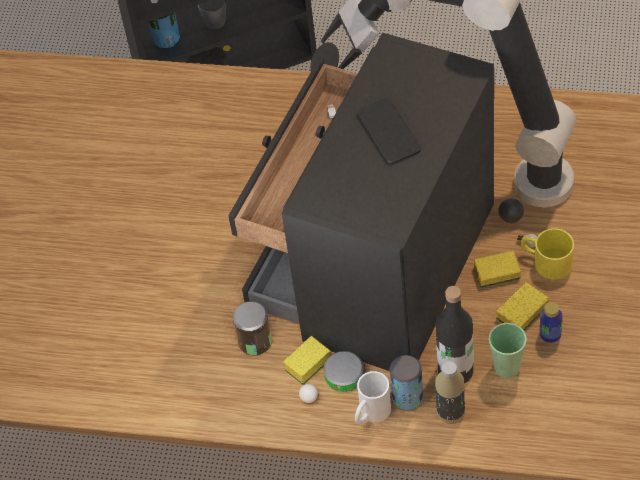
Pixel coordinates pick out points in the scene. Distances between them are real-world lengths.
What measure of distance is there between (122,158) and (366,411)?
92.5 centimetres

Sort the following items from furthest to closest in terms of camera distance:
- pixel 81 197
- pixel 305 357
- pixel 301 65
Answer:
1. pixel 301 65
2. pixel 81 197
3. pixel 305 357

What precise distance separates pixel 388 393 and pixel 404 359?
0.078 meters

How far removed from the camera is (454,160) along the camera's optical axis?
360.8cm

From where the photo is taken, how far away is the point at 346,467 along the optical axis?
460.6cm

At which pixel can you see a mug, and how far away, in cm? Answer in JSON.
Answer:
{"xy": [552, 253], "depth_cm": 397.2}

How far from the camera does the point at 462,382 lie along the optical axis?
3654 millimetres

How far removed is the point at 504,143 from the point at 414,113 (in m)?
0.585

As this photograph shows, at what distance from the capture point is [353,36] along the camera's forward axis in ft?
13.054

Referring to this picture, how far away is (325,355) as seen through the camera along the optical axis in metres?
3.830

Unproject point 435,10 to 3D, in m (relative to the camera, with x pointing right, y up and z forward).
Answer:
(0.353, 0.701, 5.486)

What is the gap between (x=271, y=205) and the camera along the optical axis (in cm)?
374.8

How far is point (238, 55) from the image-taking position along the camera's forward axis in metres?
5.420

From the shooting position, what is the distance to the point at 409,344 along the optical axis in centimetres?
372.4

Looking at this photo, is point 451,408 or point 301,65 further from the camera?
point 301,65

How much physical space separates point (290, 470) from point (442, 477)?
0.390 metres

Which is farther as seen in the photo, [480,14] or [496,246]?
[496,246]

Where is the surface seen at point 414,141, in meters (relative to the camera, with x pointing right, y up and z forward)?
(0.188, 0.196, 3.578)
